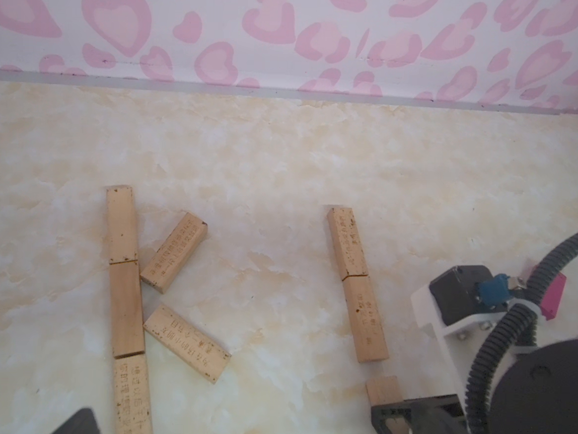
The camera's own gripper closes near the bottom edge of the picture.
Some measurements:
Prompt: How far are the tips of the gripper jaws from the wooden block near <186, 341> (centimeters)?
Response: 19.4 centimetres

